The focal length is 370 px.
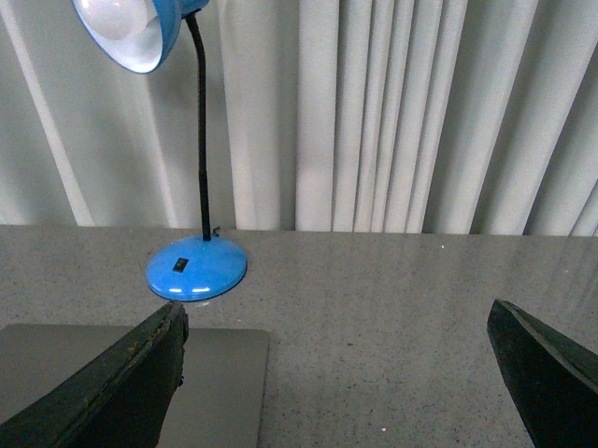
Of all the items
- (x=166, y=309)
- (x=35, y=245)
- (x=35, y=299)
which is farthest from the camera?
(x=35, y=245)

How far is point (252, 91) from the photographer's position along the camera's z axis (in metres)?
0.512

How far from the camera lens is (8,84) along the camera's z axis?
0.546 metres

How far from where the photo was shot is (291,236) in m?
0.624

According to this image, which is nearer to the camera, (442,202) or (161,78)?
(161,78)

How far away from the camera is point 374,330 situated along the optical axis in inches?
17.25

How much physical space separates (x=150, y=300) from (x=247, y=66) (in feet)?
1.095

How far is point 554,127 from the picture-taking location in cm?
52.3

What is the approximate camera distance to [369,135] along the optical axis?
0.535m

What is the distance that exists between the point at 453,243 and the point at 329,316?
275 millimetres

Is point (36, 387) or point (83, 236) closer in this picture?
point (36, 387)

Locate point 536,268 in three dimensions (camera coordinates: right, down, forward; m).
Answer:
(0.352, 0.059, 0.547)

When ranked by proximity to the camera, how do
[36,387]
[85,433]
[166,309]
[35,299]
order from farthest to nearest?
[35,299] > [36,387] > [166,309] > [85,433]

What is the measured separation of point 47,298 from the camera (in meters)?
0.488

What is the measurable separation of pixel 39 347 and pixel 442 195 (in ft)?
1.978

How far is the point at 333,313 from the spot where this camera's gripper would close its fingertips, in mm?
376

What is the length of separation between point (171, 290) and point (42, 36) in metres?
0.377

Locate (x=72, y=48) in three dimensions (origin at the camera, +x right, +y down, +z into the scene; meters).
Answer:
(-0.314, -0.250, 0.509)

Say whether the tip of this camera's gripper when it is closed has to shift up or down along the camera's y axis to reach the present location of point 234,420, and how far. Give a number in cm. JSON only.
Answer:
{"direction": "down", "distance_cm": 15.2}

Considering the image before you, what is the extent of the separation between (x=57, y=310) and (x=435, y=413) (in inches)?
18.04

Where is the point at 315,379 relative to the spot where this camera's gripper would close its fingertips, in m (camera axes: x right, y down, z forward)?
(0.008, 0.132, 0.280)

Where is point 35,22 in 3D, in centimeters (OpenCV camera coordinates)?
(-34.2, -26.6, 47.7)

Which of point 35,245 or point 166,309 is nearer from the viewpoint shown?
point 166,309

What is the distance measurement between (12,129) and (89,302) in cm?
33.0

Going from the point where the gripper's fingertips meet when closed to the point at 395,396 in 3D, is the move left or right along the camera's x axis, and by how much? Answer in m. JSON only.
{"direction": "right", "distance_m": 0.087}

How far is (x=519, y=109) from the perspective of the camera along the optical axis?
1.789ft

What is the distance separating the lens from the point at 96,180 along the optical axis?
614 millimetres
